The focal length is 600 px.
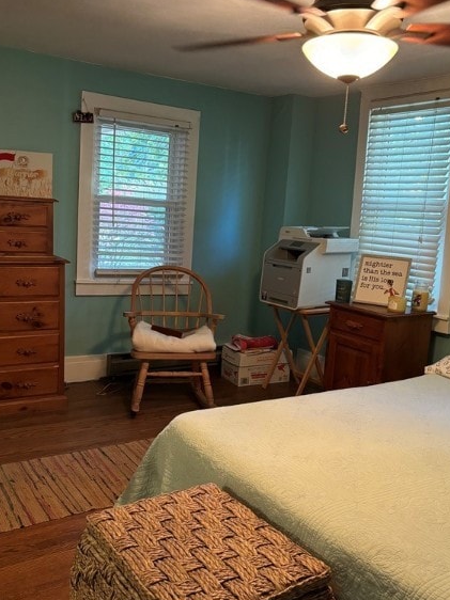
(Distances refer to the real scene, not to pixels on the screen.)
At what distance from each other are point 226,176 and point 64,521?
3.02m

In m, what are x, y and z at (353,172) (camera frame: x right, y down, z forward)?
(0.94, -0.93, 4.37)

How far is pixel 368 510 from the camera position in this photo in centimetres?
156

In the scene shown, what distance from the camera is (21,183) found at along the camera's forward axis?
3.93 meters

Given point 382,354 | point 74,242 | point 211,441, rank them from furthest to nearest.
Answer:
point 74,242 > point 382,354 > point 211,441

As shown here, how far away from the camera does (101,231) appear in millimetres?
4290

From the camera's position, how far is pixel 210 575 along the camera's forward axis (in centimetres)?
134

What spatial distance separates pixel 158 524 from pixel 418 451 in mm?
944

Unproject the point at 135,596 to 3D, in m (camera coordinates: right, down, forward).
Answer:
(-0.21, 0.68, 1.35)

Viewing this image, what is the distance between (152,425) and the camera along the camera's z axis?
3568 millimetres

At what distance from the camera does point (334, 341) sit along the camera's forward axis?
3792 millimetres

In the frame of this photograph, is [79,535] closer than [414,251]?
Yes

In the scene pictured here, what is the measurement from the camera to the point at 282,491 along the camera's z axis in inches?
65.5

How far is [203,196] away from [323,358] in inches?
61.0

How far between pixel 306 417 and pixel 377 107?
8.69ft

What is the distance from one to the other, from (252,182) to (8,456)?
2.86 metres

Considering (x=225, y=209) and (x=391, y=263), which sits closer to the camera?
(x=391, y=263)

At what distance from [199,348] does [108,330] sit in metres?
0.92

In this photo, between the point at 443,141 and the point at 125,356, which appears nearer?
the point at 443,141

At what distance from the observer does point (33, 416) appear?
11.8 ft

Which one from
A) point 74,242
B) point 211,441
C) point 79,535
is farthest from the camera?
point 74,242

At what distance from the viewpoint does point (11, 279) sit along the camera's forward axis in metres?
3.57

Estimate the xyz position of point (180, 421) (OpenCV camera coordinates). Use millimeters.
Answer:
(-162, 440, 2152)
